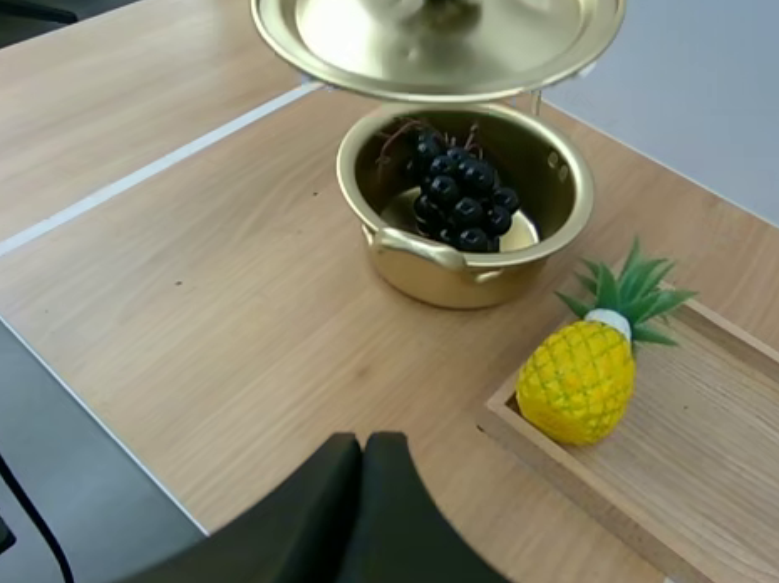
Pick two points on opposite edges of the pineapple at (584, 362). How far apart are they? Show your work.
Physical size: about 12.2 cm
Edge pixels: (538, 428), (660, 258)
Apparent size = sqrt((660 - 538)^2 + (428 - 258)^2) = 209 px
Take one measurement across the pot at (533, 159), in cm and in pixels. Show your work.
Physical size: about 14.9 cm
Edge pixels: (350, 206), (592, 206)
Apparent size = 592 - 350 = 242 px
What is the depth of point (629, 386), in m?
0.34
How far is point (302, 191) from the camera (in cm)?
49.1
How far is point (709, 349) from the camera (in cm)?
42.2
